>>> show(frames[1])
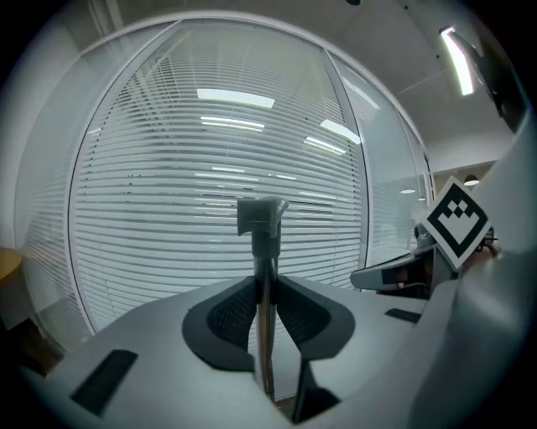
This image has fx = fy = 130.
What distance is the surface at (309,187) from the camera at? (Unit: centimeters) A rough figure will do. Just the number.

34

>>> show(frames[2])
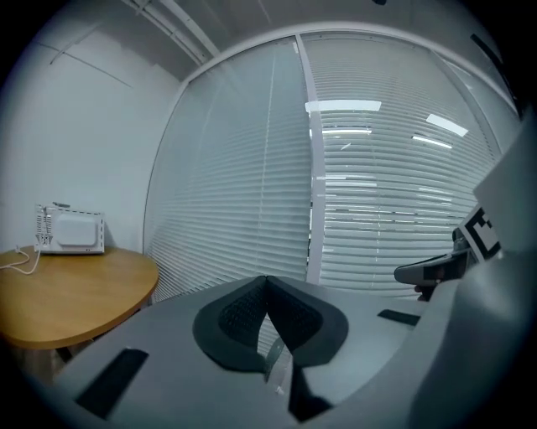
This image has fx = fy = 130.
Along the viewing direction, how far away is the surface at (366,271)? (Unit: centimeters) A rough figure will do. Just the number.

25

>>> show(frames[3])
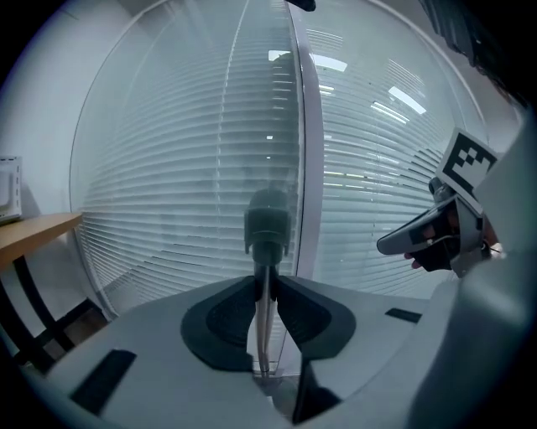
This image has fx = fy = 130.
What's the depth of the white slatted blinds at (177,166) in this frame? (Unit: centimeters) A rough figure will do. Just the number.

23

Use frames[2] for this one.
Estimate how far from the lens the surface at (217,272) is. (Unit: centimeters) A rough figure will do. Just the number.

41

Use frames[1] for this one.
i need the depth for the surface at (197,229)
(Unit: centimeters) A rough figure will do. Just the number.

25

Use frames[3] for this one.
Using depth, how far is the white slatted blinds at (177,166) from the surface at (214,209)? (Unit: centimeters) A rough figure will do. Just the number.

13

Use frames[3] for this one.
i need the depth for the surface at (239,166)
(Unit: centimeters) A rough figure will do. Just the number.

24

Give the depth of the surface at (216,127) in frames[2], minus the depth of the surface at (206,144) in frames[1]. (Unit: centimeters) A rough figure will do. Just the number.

23

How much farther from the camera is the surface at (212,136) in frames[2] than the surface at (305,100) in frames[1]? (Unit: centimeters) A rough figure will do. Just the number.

14

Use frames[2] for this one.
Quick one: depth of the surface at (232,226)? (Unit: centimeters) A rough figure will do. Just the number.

40

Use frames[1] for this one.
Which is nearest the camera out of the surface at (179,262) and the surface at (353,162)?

surface at (179,262)

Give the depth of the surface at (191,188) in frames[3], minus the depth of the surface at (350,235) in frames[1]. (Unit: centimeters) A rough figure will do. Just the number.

-14

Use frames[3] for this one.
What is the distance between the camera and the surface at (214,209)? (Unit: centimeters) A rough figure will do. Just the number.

25

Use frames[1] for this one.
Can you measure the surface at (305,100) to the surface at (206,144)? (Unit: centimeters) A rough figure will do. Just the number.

38

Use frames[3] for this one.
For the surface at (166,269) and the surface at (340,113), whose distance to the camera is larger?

surface at (166,269)

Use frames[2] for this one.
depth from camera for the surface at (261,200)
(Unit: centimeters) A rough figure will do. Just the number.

38

